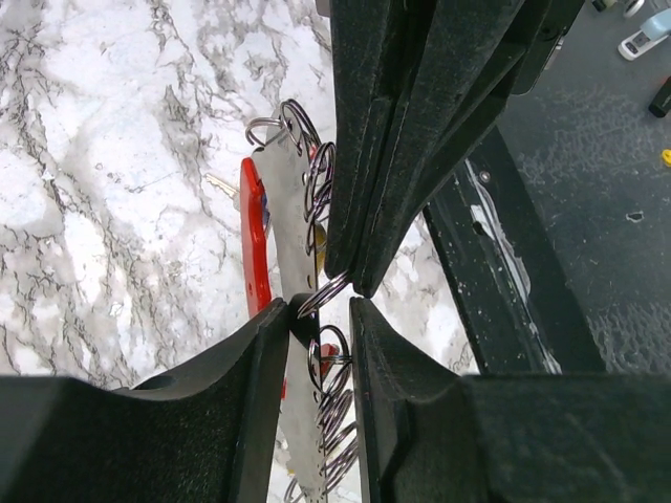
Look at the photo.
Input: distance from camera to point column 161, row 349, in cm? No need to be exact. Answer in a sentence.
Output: Looking through the camera, point column 161, row 349 is about 30cm away.
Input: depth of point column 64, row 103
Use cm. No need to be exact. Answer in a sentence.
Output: The z-distance from the camera to point column 64, row 103 is 34cm.
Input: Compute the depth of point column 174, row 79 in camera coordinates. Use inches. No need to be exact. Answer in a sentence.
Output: The camera sees point column 174, row 79 at a depth of 15in.
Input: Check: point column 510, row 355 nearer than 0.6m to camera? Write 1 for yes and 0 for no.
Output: 1
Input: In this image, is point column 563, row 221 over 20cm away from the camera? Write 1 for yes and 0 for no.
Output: 1
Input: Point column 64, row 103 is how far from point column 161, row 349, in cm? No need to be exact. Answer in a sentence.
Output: A straight line from point column 161, row 349 to point column 64, row 103 would be 23cm long.
